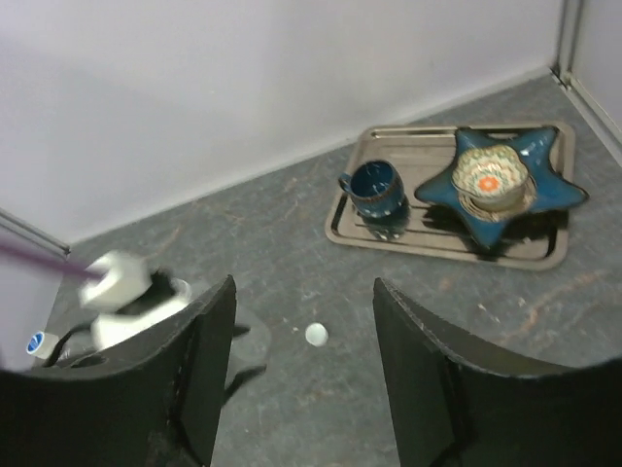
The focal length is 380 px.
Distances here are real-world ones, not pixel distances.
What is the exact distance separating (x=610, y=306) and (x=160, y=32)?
717mm

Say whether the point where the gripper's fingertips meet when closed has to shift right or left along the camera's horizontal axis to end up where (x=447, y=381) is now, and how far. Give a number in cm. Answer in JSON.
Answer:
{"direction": "right", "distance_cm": 2.8}

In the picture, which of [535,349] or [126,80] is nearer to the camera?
[535,349]

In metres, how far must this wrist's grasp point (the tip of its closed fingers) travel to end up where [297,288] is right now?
0.478

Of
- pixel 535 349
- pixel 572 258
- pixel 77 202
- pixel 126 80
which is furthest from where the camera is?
pixel 77 202

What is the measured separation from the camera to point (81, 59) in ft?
1.991

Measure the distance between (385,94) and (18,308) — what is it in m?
0.928

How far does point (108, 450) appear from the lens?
59 millimetres

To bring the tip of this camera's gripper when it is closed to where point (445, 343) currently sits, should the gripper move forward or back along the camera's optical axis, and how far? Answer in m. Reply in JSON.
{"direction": "back", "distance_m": 0.066}

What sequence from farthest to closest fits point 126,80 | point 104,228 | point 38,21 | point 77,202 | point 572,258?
point 104,228 > point 77,202 > point 126,80 > point 38,21 > point 572,258

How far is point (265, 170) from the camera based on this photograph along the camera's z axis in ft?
2.647

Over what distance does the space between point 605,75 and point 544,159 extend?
0.181m

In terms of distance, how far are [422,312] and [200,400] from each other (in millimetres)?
65

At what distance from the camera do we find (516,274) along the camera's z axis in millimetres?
497

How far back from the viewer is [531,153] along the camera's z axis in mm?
531

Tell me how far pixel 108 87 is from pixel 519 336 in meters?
0.735

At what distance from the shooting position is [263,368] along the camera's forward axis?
0.573 m

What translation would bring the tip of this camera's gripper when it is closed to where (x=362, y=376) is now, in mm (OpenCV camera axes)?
(73, 169, 360)

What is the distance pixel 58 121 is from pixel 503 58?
81.0 centimetres

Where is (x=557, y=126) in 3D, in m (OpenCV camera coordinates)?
(0.384, -0.166, 0.582)

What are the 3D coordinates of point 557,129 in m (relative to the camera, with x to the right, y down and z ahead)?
(0.355, -0.149, 0.539)

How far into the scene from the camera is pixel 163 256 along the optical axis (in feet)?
2.608

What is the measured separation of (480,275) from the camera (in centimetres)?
51.5

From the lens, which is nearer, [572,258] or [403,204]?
[572,258]

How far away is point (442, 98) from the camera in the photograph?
71.3 centimetres

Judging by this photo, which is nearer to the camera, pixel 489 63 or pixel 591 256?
pixel 591 256

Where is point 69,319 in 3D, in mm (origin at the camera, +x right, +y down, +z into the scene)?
(-517, 184, 811)
